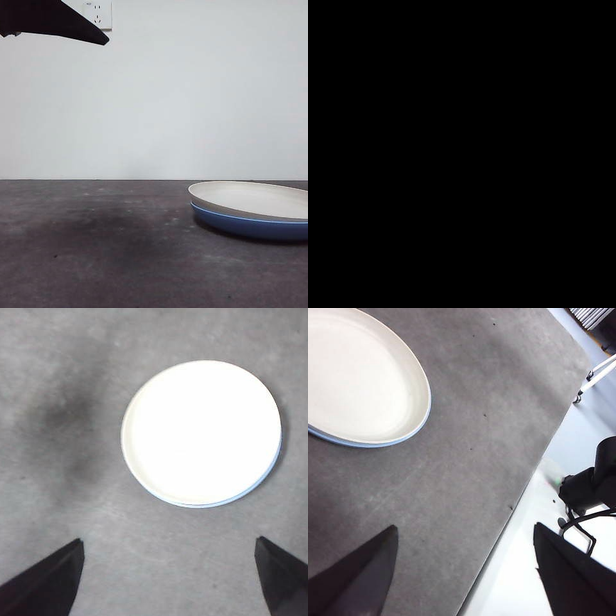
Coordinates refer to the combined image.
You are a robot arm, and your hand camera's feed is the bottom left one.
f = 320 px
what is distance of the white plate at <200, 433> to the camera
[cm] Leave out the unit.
43.5

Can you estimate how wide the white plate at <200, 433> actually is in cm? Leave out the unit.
20.9

